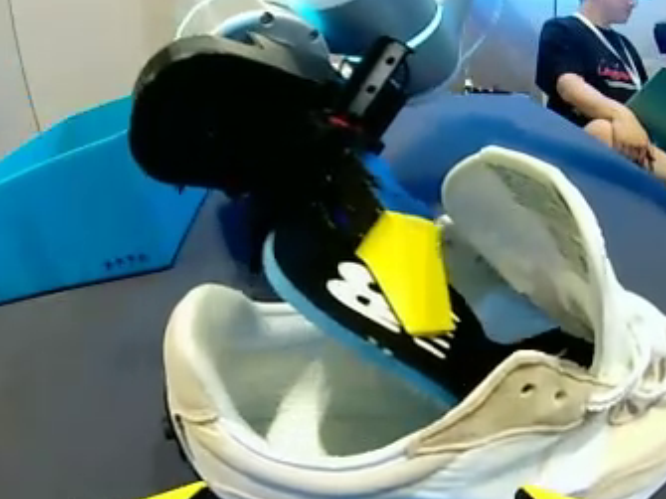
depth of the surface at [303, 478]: 4.6 in.
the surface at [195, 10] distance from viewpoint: 10.1 in.
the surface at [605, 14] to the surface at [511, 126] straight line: 38.5 in.
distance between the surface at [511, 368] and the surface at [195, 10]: 11.7 in.
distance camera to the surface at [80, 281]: 15.2 in.
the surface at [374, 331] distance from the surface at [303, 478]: 2.0 in.
